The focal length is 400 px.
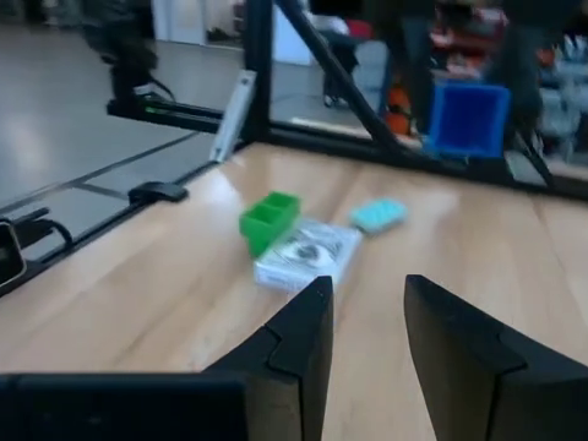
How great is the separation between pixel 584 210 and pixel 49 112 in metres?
3.760

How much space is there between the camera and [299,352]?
6.4cm

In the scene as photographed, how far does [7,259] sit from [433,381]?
12.31 inches

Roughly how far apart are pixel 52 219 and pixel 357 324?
0.290 meters

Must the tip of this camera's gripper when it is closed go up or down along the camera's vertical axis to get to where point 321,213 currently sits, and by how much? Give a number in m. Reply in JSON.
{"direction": "up", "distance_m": 0.026}

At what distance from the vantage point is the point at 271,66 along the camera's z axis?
59.0 centimetres

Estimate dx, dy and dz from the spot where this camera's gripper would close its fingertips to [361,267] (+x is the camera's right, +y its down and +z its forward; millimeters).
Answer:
(41, 23, 241)

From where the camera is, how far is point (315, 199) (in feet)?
1.541

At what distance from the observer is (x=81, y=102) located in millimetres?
3576

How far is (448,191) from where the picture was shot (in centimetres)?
51.5

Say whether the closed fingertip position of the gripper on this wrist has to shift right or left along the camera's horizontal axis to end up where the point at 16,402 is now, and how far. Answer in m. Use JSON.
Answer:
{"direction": "left", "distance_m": 0.045}

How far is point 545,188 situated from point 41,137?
10.255ft

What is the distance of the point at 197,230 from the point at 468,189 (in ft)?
1.201

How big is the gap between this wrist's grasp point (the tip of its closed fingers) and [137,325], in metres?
0.216

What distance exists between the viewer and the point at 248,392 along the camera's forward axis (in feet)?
0.115

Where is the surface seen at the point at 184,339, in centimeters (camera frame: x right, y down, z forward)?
(-7.1, 7.9, 26.6)

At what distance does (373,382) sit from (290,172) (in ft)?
1.135

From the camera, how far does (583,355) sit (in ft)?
0.867

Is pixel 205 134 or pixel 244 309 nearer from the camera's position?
pixel 244 309

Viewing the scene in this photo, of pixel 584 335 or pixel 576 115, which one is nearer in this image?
pixel 584 335

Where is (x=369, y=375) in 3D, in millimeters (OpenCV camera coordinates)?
(48, 98, 245)

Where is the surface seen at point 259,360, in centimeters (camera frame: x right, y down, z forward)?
(-0.5, 2.1, 6.1)

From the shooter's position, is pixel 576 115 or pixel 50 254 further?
pixel 576 115

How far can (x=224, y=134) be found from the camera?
1.864ft

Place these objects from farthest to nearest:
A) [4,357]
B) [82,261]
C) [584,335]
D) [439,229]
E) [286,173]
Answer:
[286,173]
[439,229]
[82,261]
[584,335]
[4,357]

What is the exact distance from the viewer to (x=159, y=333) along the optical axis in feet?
0.884

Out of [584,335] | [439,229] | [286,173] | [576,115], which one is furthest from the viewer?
[576,115]
